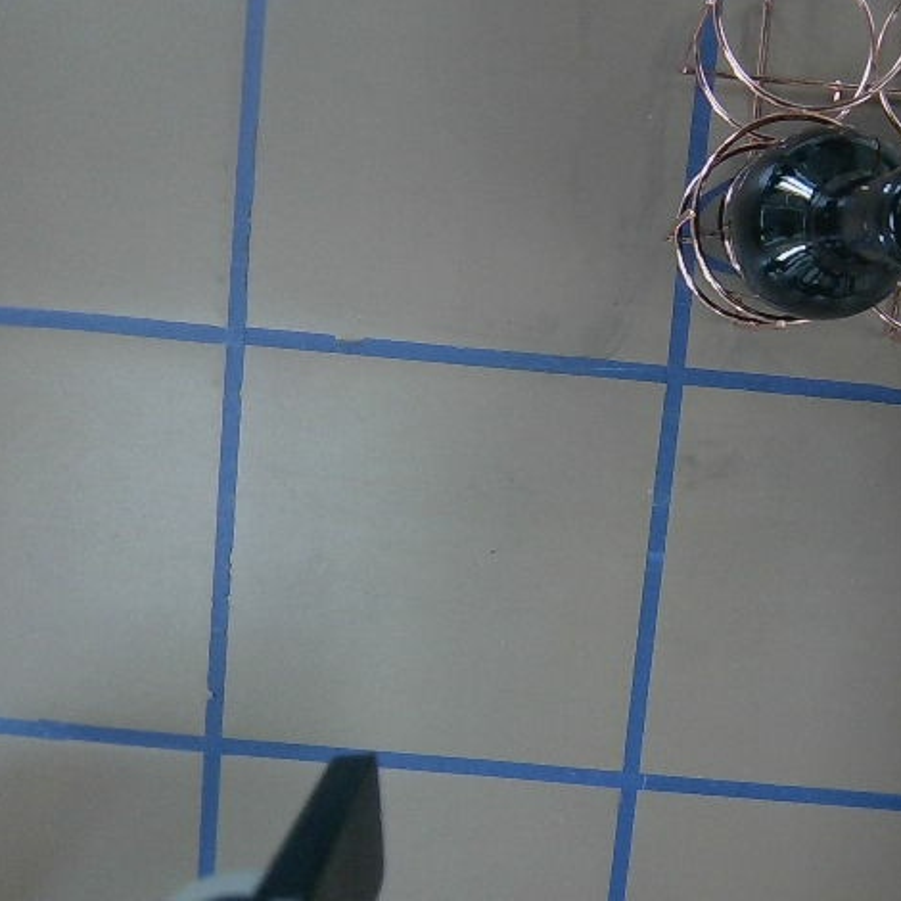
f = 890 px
Q: What offset, measured in the gripper's frame, separates the fingertips from the near-black wine bottle at [829, 219] (cm)? Roughly is fine.
A: right 7; up 12; forward 15
